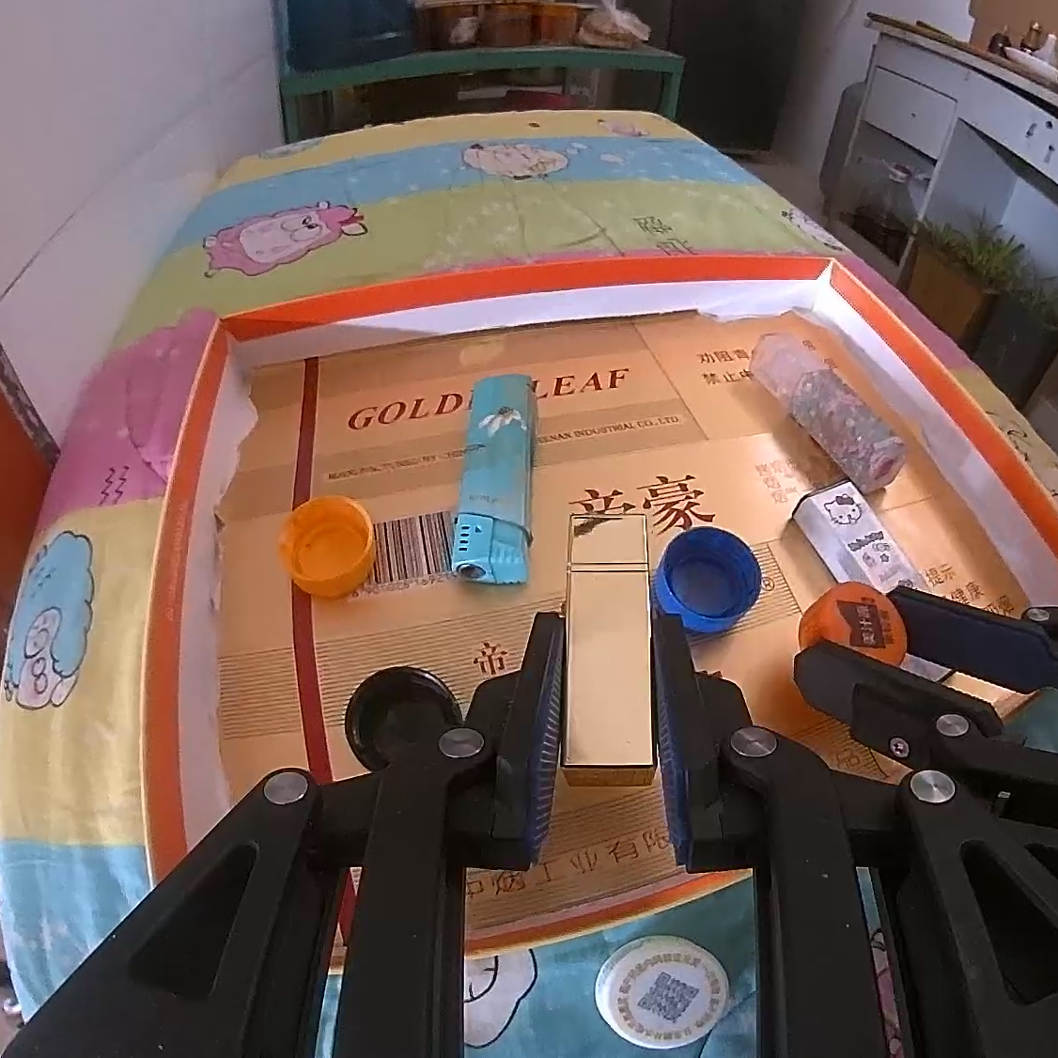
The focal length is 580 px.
To centre the blue cap @ x=708, y=576 in view, should the wrist camera pan right or left?
Answer: right
Pushing it toward the image centre, which direction does the blue cap @ x=708, y=576 go: left or right?
Answer: left
